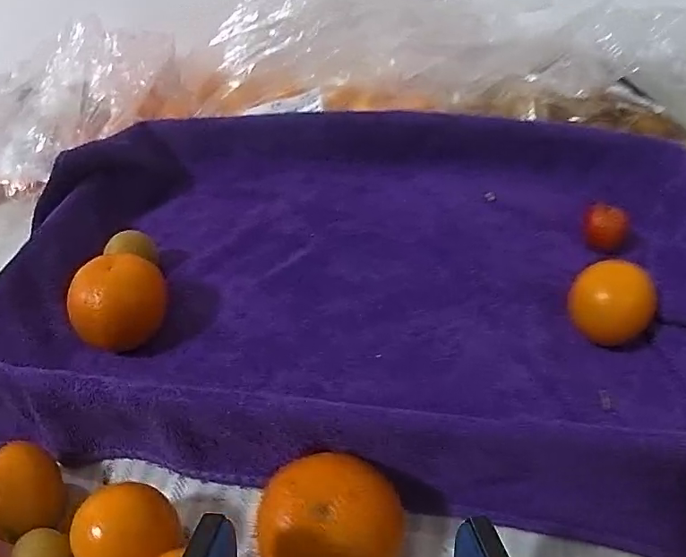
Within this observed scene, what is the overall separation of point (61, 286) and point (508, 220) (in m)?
0.22

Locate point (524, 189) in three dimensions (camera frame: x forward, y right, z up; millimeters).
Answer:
(283, 96, 50)

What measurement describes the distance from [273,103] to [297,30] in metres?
0.05

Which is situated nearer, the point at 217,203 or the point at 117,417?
the point at 117,417

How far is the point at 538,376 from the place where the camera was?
0.615 feet

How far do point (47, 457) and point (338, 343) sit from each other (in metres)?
0.12

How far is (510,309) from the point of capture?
0.21 metres

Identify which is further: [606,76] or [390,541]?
[606,76]

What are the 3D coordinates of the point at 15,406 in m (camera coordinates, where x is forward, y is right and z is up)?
(0.174, -0.120, -0.042)

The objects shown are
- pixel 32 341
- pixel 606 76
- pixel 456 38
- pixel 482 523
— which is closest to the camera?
pixel 482 523

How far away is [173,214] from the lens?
0.30m

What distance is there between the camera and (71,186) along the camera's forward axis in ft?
0.91

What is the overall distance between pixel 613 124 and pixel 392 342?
0.21 m

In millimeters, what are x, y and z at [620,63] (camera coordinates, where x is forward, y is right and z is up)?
(254, 144, 122)

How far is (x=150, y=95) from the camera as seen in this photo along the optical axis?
1.129ft

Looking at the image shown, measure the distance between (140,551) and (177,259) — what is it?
0.537 feet

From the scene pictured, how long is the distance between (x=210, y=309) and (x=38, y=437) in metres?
0.09

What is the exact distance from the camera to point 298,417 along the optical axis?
0.15m

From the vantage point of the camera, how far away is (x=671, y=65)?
245 millimetres

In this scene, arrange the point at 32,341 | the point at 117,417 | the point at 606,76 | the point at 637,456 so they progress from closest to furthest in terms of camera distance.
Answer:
the point at 637,456
the point at 117,417
the point at 32,341
the point at 606,76

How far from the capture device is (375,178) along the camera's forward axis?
1.003 feet

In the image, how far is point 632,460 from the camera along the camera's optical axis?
0.13 m

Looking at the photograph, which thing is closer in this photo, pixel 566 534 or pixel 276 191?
pixel 566 534
